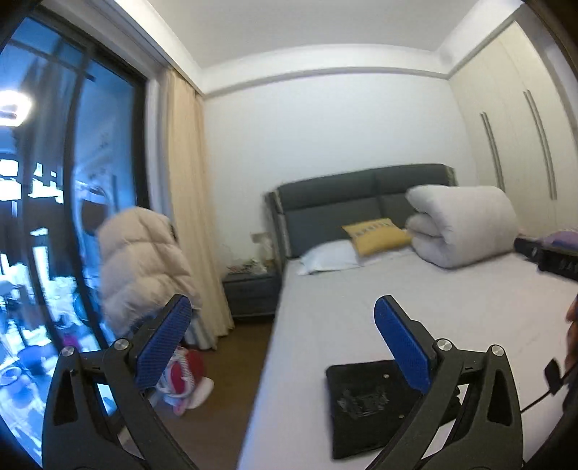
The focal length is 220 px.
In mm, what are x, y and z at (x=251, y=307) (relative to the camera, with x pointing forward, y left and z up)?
(2721, 424, -899)

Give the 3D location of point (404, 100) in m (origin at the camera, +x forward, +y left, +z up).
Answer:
(1.918, -1.341, 1.516)

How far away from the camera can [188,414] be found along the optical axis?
1187 millimetres

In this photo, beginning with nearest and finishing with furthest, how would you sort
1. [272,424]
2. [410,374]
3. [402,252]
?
[410,374] → [272,424] → [402,252]

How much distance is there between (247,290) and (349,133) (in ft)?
7.065

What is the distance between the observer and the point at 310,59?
80.53 inches

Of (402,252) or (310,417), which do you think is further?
(402,252)

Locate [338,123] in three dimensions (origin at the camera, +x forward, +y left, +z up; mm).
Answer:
(2089, -558, 1173)

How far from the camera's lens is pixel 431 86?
1.818 metres

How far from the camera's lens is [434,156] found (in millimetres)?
1944

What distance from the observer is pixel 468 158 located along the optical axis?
1.860 metres

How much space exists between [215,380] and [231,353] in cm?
47.3

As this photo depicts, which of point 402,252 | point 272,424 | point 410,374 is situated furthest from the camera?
point 402,252

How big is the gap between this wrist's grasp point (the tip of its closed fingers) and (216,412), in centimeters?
176.7

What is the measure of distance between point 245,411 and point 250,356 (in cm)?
75.6

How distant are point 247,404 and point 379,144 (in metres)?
2.643

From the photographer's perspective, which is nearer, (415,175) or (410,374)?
(410,374)

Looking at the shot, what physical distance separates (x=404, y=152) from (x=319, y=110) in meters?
1.005

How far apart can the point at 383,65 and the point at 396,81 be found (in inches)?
10.61

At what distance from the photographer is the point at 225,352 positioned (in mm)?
2114

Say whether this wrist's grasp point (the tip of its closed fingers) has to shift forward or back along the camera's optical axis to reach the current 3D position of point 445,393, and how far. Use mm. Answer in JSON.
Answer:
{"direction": "back", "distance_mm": 88}

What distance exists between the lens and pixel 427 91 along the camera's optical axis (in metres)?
1.840

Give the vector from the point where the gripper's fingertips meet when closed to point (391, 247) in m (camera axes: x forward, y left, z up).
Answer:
(1.629, -0.908, -0.066)

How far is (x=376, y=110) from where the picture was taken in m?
1.995

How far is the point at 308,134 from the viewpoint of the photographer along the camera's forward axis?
2.158 metres

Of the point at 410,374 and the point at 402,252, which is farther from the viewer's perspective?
the point at 402,252

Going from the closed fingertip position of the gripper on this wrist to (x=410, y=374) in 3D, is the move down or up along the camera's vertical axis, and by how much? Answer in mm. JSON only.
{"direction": "down", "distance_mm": 23}
